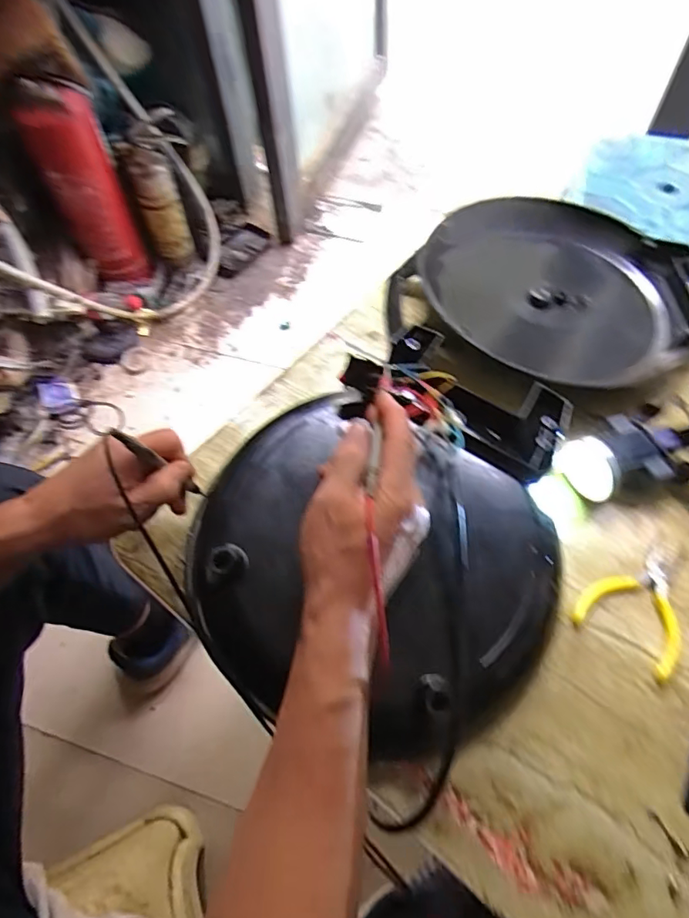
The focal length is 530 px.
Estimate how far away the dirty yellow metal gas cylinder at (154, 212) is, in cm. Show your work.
Opposite edges: (139, 145), (182, 267)
Physical size parallel to the image plane ≈ 29.1 cm
Size in the image = sqrt((182 - 139)^2 + (267 - 145)^2) = 129 px
Depth = focal length * physical size / size in the image = 530 * 29.1 / 129 = 119.6 cm
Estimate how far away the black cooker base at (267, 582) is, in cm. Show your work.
Opposite edges: (200, 509), (540, 665)
Physical size parallel to the image plane ≈ 29.6 cm
Size in the image = sqrt((540 - 200)^2 + (665 - 509)^2) = 374 px
Depth = focal length * physical size / size in the image = 530 * 29.6 / 374 = 41.9 cm
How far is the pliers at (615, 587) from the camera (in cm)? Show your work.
Opposite edges: (657, 548), (658, 684)
Physical size parallel to the image plane ≈ 11.5 cm
Size in the image = sqrt((658 - 657)^2 + (684 - 548)^2) = 136 px
Depth = focal length * physical size / size in the image = 530 * 11.5 / 136 = 44.8 cm
